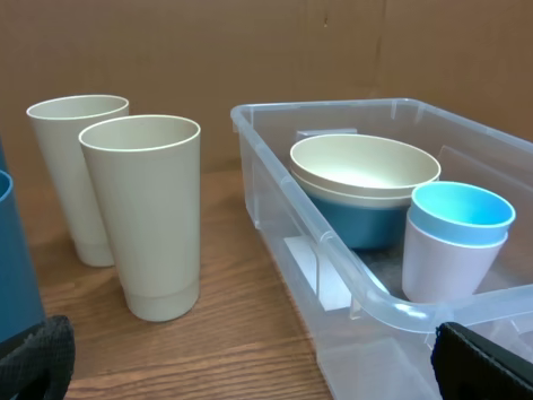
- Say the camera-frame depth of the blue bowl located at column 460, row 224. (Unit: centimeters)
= 27.5
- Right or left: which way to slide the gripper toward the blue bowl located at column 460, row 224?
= right
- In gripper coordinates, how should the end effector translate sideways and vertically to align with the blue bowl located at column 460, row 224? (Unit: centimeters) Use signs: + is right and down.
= (15.4, 6.2)
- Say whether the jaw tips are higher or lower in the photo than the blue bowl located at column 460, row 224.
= lower
